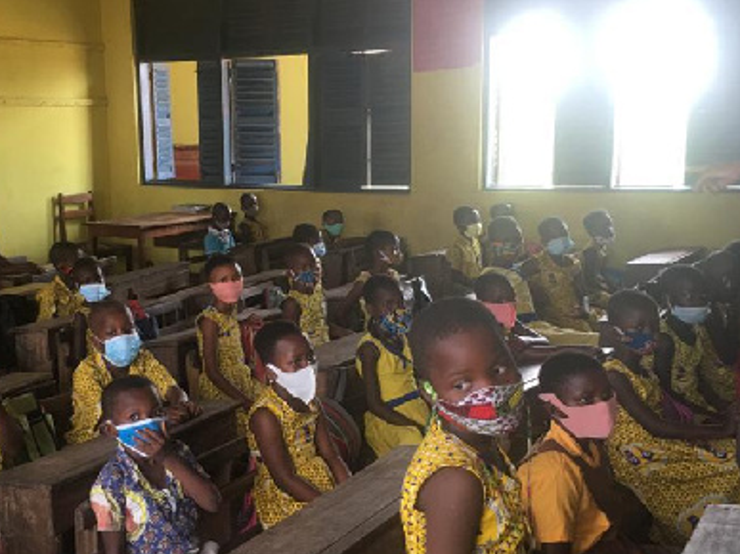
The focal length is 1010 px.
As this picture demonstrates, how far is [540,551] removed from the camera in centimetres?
269

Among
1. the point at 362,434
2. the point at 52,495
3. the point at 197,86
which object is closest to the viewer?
the point at 52,495

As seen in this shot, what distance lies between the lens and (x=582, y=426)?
2738 mm

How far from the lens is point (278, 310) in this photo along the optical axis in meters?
5.94

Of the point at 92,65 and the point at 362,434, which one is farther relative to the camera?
the point at 92,65

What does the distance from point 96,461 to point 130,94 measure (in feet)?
30.1

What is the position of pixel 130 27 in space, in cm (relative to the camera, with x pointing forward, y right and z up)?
(1169, -277, 289)

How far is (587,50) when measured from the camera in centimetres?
939

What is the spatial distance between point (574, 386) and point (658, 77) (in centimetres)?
698

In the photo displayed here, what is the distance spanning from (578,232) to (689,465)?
6.07 metres

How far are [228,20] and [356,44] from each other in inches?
63.4

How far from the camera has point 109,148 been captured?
12051mm

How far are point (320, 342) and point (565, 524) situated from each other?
3.34m

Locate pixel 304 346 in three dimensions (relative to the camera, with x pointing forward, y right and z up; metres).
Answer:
(3.33, -0.21, -0.23)

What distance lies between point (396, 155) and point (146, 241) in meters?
2.92

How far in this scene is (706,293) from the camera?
4560 mm

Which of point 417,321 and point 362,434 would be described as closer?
point 417,321

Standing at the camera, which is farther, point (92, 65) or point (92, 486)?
point (92, 65)

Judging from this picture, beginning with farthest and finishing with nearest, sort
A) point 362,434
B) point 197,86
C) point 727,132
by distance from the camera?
1. point 197,86
2. point 727,132
3. point 362,434

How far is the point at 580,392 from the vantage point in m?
2.80

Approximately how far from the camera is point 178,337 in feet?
16.4

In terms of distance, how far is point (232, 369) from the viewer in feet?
16.0

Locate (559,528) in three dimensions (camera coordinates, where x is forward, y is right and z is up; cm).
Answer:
(253, 47, -62)
